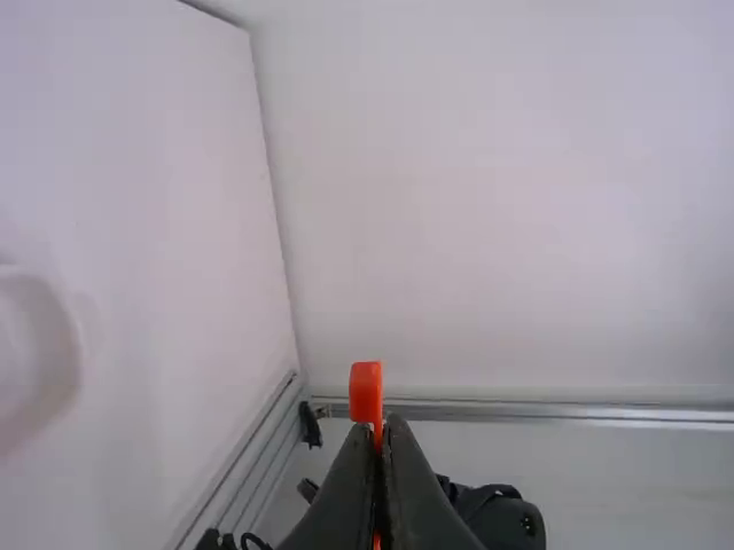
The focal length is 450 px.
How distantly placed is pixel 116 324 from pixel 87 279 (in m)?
0.062

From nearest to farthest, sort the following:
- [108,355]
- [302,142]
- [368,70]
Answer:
[108,355]
[368,70]
[302,142]

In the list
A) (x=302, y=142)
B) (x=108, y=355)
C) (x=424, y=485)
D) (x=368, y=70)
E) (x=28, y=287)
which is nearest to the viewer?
(x=424, y=485)

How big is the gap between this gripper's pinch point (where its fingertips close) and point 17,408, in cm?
41.7

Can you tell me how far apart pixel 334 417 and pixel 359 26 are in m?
0.801

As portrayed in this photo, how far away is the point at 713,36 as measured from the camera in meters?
0.712

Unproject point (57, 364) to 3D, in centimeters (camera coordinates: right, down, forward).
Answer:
(-28.2, 7.6, 39.2)

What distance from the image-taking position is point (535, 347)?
93.1cm

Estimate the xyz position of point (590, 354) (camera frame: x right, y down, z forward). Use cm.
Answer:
(43.7, 15.5, 91.3)

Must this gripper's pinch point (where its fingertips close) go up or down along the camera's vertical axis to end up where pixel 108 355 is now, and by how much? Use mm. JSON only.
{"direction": "down", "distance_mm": 48}

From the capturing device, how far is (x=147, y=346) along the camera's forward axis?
1.762 ft

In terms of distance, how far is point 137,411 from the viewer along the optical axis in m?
0.516

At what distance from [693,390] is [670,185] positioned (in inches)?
16.71

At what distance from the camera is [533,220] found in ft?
2.795

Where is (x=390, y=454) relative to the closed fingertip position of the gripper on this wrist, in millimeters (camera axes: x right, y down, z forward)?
(2, -5, -21)

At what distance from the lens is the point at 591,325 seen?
2.933ft

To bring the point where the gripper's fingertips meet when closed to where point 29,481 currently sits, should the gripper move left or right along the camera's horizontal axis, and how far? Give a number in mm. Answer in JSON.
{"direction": "left", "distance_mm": 304}

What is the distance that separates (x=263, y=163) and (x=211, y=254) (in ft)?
0.890

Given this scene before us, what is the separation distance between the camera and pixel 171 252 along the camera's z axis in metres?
0.590

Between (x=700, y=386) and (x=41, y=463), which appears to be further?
(x=700, y=386)

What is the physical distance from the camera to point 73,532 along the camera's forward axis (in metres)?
0.430

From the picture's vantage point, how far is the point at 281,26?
2.715ft

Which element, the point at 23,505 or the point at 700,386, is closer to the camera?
the point at 23,505

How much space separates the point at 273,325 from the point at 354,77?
505 mm

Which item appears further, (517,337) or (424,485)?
(517,337)

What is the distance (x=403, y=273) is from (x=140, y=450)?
57.0 centimetres

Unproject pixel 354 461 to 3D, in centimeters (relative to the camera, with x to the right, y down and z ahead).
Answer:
(-0.4, 2.9, 7.2)
